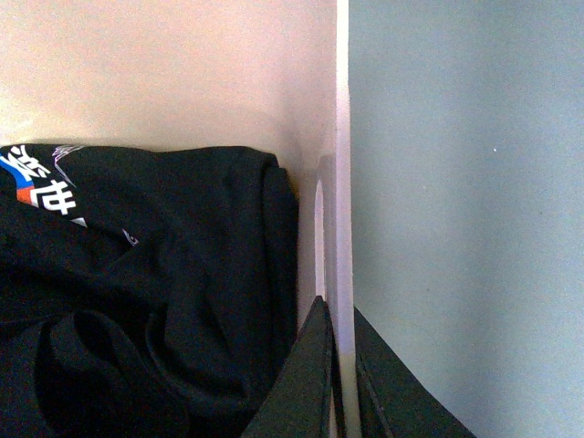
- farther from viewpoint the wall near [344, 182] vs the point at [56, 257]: The point at [56, 257].
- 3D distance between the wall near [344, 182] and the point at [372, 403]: 4.3 cm.
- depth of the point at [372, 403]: 6.6 cm.
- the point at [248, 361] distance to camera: 20.0 cm.
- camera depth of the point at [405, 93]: 34.5 cm.
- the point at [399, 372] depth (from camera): 7.0 cm.
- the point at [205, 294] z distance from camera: 21.9 cm.
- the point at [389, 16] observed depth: 35.3 cm.
